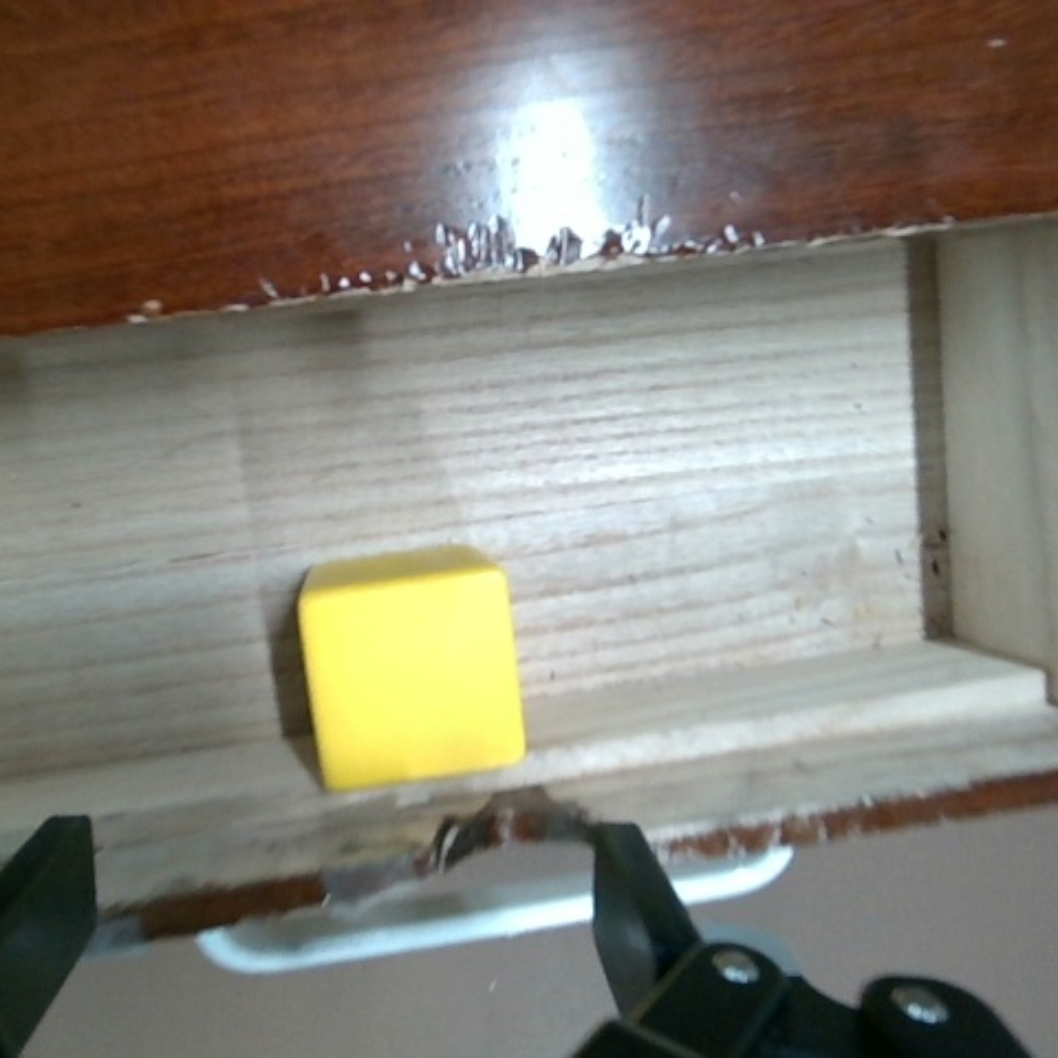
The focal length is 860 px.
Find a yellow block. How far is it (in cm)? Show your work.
Location: (406, 633)
Opposite edges: (309, 679), (514, 651)
Apparent span = √((514 − 309)² + (679 − 651)²) = 207 px
Real span ≈ 5.1 cm
Distance = focal length × real span ÷ apparent span = 860 × 5.1 ÷ 207 = 21.2 cm
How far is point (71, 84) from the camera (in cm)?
15.0
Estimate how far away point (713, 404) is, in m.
0.251
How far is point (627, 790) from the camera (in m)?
0.217
